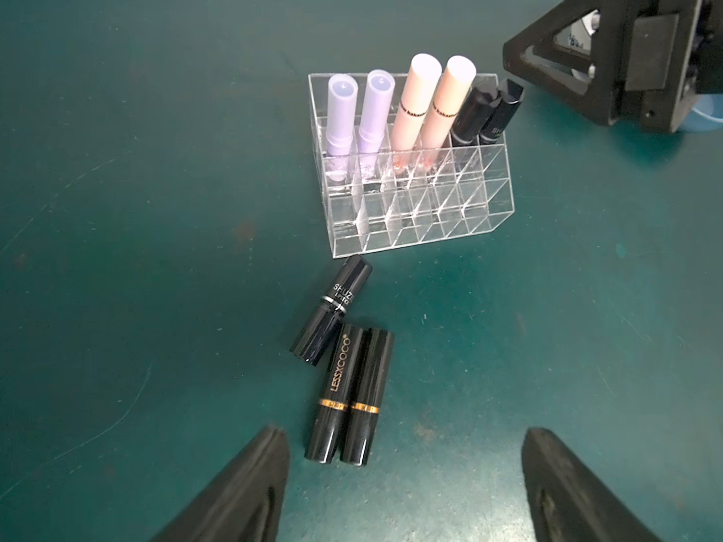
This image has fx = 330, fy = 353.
end effector to the organizer located at (424, 236) axial - 191 mm.
left or right from the gripper to the gold-banded black lipstick located at (336, 383) - Left.
the peach tube located at (412, 106) from gripper fingertips - 162 mm.
left/right shift for the end black lipstick located at (500, 121) - 60 mm right.
end effector tip to the silver-banded black lipstick located at (331, 307) distance - 141 mm.
the organizer located at (424, 236) side relative to gripper (left/right) - Right.
the end black lipstick located at (500, 121) forward separation from the jaw tips along the gripper's axis - 161 mm.
fingers-to-end black lipstick located at (500, 121) vertical offset, gripper frame - 68 mm up.
